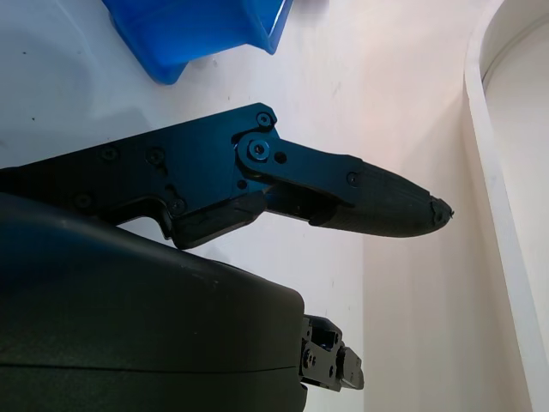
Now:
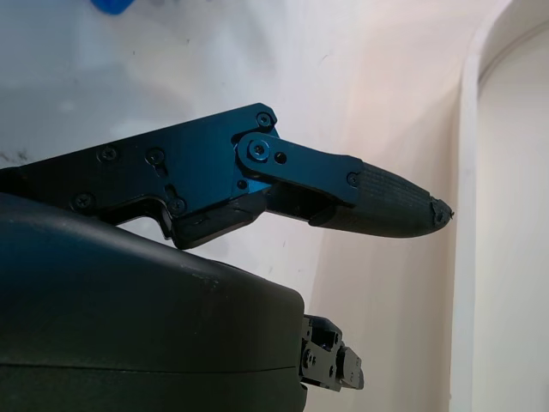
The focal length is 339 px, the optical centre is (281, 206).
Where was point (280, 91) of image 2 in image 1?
[303, 128]
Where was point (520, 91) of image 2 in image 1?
[522, 92]
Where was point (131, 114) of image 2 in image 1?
hidden
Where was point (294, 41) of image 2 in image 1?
[308, 79]
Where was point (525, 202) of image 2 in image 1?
out of view
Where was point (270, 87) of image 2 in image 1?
[295, 127]
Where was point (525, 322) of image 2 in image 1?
out of view
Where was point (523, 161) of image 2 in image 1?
[542, 159]
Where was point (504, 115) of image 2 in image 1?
[512, 117]
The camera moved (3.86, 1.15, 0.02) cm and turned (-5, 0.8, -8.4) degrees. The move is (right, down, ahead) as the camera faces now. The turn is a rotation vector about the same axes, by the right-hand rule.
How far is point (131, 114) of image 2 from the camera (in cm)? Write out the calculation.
In image 1: hidden, so can't triangulate
Estimated depth ≈ 20.7 cm
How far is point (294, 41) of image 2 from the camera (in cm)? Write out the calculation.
In image 1: (308, 79)
Lens distortion: small
Without the rotation = (308, 79) rotated by (5, -0.8, 8.4) degrees = (325, 50)
Shift in x = 325 - 294 = 31 px
Pixels from centre = 325 - 281 = 44 px
Depth = (focal length * move right - pixels from centre * move ahead) / shift = (339 * 3.86 - 44 * 0.02) / 31 = (1308.54 - 0.88) / 31 = 1307.66 / 31 = 42.2 cm
